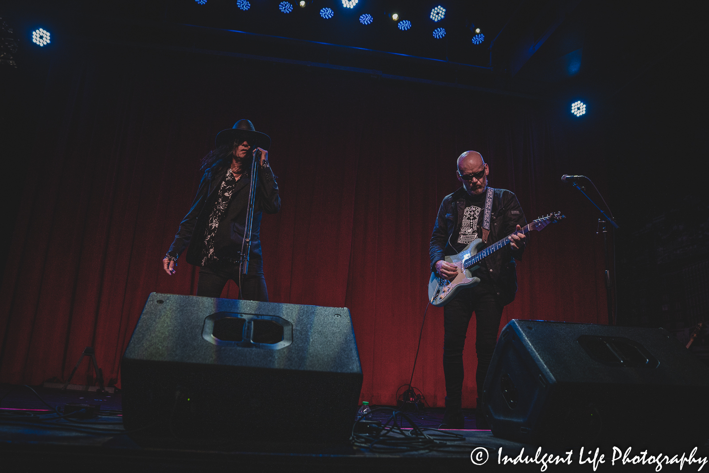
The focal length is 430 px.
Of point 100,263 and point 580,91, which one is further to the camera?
point 580,91

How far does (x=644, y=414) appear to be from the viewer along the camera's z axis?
1.61m

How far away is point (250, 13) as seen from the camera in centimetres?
461

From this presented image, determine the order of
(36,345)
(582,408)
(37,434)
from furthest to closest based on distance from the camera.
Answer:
1. (36,345)
2. (582,408)
3. (37,434)

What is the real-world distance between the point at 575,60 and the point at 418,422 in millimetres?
4054

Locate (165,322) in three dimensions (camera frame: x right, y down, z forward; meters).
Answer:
(-0.62, 0.28, 1.42)

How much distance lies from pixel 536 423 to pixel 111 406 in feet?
9.03

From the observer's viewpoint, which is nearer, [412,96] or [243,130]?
[243,130]

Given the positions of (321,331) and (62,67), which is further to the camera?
(62,67)

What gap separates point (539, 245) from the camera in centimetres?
522

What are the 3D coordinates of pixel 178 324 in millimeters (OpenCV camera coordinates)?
(-584, 291, 1437)

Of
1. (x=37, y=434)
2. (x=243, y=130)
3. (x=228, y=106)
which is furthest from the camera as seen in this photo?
(x=228, y=106)

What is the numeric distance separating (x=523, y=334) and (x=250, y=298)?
1437mm

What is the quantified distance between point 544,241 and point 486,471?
14.5ft

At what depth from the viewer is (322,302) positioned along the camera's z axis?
15.1 feet

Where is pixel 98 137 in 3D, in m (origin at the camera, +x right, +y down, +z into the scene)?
(-2.79, -1.08, 4.71)

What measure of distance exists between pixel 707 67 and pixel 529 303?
2.92 metres

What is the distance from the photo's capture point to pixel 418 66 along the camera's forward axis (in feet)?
17.5

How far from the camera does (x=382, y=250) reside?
4.87 meters

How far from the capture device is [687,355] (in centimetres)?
179

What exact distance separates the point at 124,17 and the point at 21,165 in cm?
188

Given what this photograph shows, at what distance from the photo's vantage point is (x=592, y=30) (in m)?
4.27

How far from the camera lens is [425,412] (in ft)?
12.7
